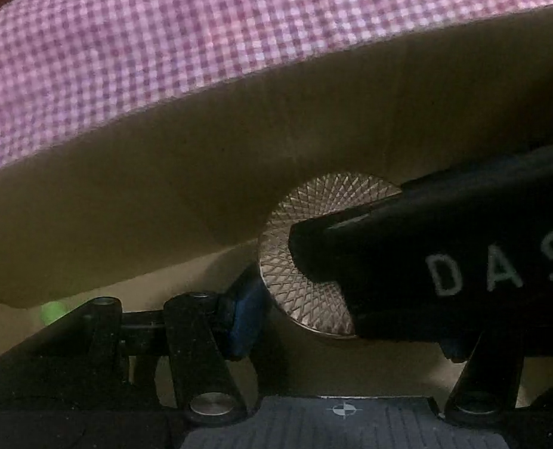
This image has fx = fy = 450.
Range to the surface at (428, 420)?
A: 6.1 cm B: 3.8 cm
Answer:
A
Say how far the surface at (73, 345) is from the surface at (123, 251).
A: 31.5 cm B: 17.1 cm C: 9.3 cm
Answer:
C
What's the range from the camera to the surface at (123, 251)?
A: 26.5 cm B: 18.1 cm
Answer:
B
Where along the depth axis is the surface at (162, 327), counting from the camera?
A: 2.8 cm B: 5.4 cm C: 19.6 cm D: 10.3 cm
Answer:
D
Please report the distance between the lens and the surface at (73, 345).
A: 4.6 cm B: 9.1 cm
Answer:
B
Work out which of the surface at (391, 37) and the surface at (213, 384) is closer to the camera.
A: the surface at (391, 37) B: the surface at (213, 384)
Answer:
B
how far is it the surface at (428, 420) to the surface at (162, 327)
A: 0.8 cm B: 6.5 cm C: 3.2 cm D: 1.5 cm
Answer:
B
